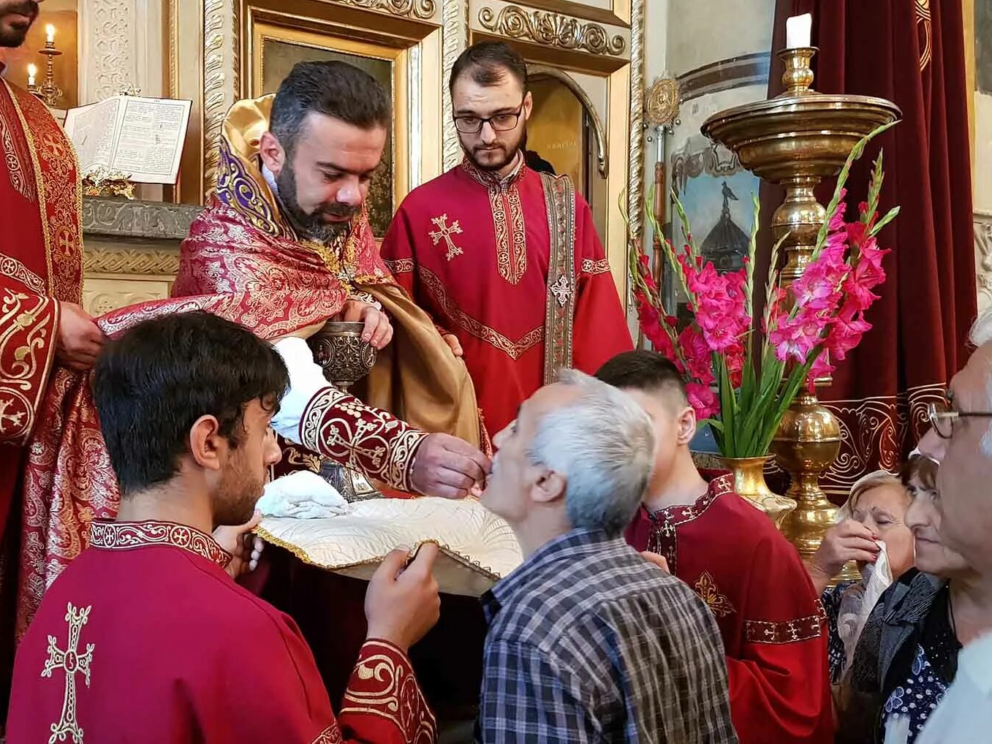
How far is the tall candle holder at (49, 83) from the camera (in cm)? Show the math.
Endpoints: (49, 40), (52, 106)
Real span: about 28.8 cm
Span in the image = sqrt((52 - 49)^2 + (106 - 40)^2) = 66 px
Focal length: about 1160 px
Distance from the camera = focal length * real span / span in the image = 1160 * 28.8 / 66 = 506.2 cm
